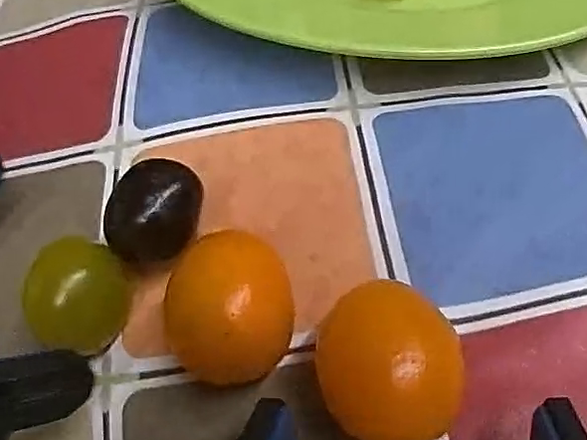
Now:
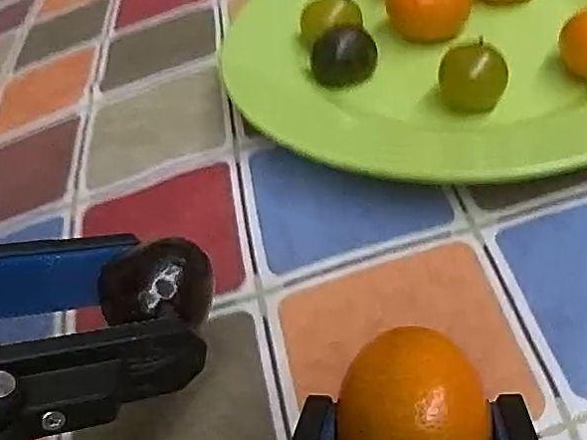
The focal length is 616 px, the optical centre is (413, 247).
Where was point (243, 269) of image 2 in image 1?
[109, 121]
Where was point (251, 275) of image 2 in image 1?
[115, 127]
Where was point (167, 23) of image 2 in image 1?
out of view
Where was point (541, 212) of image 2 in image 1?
[432, 102]
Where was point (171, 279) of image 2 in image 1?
moved
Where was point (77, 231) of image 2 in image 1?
out of view
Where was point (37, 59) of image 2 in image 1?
out of view
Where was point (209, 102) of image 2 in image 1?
out of view
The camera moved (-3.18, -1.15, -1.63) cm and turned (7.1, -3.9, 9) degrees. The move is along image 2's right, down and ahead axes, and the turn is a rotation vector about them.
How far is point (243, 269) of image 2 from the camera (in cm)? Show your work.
Same point in image 1: (109, 121)
Lens distortion: too large to triangulate
Depth by eye ≈ 20.9 cm
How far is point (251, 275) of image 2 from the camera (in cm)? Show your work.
Same point in image 1: (115, 127)
Lens distortion: too large to triangulate
Depth by eye ≈ 20.8 cm
